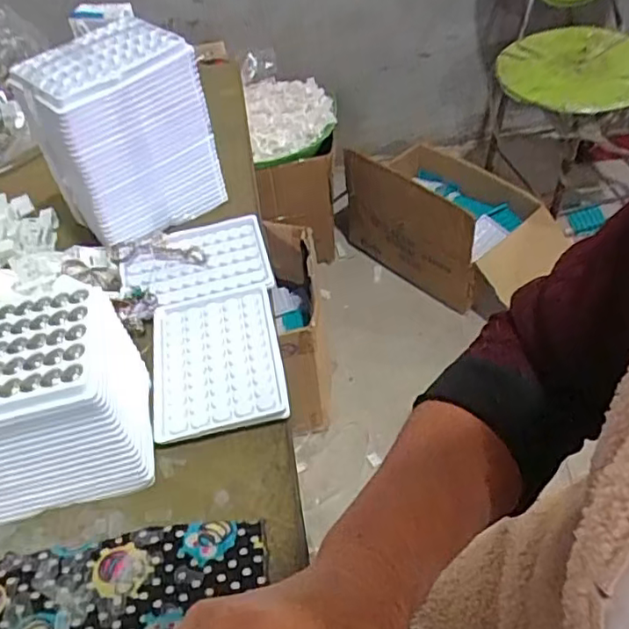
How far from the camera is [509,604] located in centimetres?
42.8

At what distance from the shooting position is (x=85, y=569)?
1.201 feet

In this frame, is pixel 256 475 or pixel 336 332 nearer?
pixel 256 475

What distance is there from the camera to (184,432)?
0.42 m

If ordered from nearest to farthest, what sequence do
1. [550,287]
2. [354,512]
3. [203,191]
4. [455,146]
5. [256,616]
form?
[256,616] → [354,512] → [550,287] → [203,191] → [455,146]

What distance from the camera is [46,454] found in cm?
37.0

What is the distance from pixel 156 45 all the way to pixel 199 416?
0.31 m

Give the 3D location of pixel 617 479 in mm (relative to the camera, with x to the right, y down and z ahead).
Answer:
(117, 64, 230)

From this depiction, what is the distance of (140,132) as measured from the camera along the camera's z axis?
1.685ft

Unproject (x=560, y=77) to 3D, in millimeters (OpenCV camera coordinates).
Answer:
(513, -495, 1240)

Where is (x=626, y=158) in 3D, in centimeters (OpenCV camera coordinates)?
(85.0, -42.4, 161.4)

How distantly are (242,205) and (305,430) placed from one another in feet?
1.49

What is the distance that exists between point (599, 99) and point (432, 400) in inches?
42.18

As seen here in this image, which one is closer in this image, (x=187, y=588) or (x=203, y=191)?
(x=187, y=588)

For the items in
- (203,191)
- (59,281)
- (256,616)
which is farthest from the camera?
(203,191)

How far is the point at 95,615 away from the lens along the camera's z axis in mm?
348

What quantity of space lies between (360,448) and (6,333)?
2.940 ft

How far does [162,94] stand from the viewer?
0.51m

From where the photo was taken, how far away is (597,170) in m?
1.59

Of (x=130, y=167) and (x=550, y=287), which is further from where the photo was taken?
(x=130, y=167)

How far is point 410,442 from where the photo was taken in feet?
1.11

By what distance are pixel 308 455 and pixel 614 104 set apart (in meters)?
0.92

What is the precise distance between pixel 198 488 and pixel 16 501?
0.377 ft
